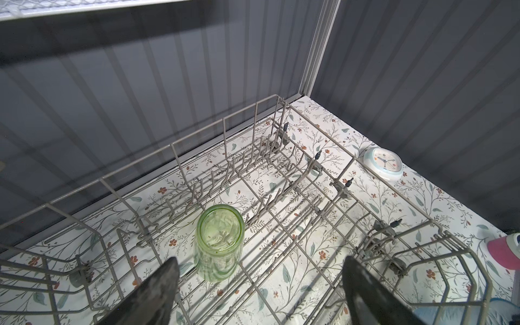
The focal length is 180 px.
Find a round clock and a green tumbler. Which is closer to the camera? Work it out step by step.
Round clock: pixel (382, 160), depth ~ 53.2 cm
Green tumbler: pixel (221, 227), depth ~ 22.9 cm
Comparison: 22.9 < 53.2
Closer to the camera: green tumbler
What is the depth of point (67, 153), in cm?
33.8
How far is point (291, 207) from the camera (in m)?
0.455
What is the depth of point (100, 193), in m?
0.431
